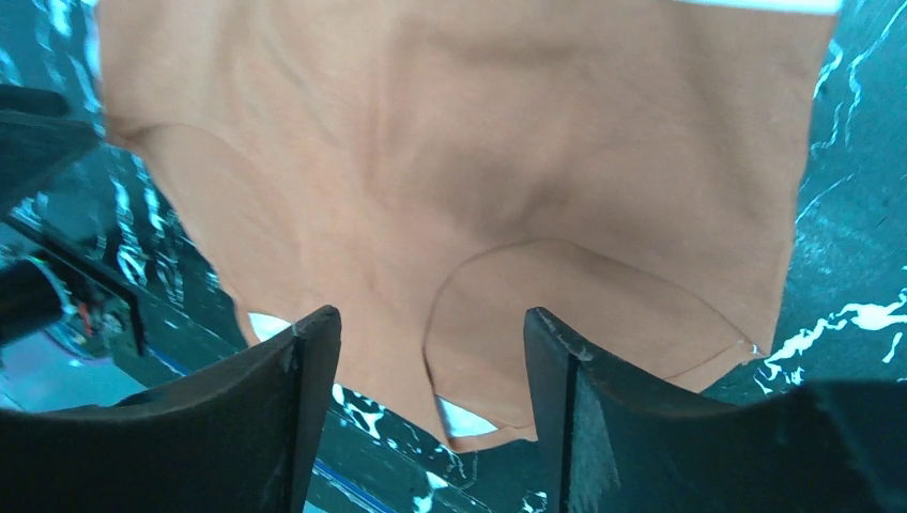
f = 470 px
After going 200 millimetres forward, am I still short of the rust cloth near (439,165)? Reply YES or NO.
NO.

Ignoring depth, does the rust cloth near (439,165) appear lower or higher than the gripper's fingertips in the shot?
Higher.

